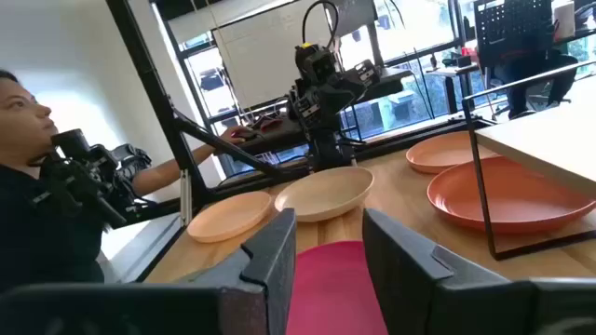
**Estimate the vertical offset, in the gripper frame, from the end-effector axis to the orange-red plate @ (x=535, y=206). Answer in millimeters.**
128 mm down

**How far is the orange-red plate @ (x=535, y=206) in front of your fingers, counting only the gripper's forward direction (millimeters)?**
254 mm

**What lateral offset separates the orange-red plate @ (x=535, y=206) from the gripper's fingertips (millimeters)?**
290 mm to the right

